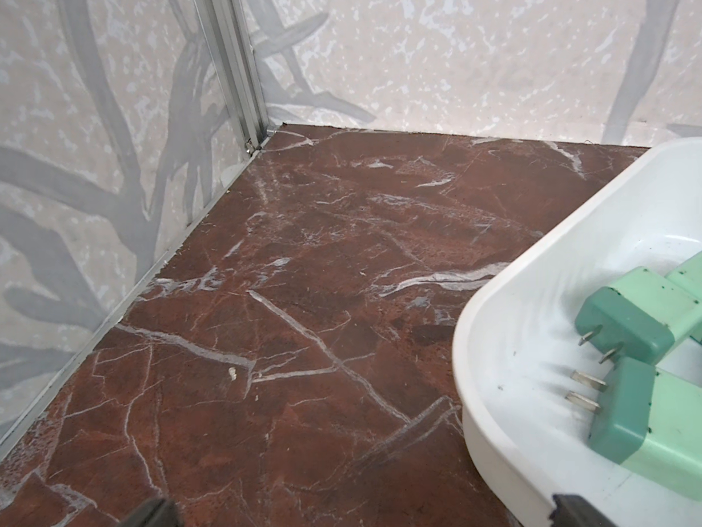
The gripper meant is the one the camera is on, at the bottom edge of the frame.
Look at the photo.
Straight-line range from the fingertips to the white box located at x=498, y=326: 121 millimetres.
